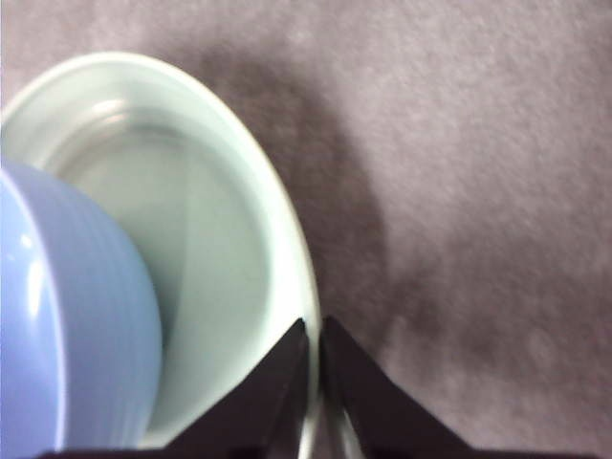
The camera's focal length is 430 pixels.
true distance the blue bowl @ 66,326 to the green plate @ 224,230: 0.061 m
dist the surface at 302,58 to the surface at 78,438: 0.137 m
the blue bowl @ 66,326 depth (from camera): 0.107 m
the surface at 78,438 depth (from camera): 0.107 m
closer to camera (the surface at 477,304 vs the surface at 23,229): The surface at 477,304
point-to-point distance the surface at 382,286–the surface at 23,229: 0.147 m
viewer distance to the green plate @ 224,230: 0.155 m
